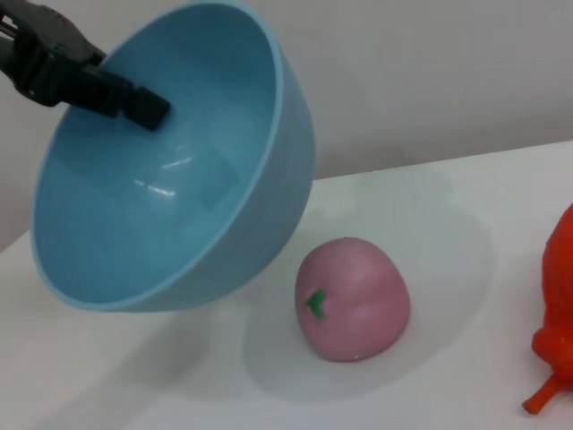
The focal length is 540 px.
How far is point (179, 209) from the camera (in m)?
0.326
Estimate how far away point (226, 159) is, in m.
0.324
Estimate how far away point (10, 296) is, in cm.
58.5
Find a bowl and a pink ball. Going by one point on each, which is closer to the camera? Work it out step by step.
Bowl: pixel (180, 161), depth ≈ 33.2 cm
Pink ball: pixel (352, 298), depth ≈ 26.5 cm
Compare the depths: 26.5 < 33.2
Closer to the camera: pink ball
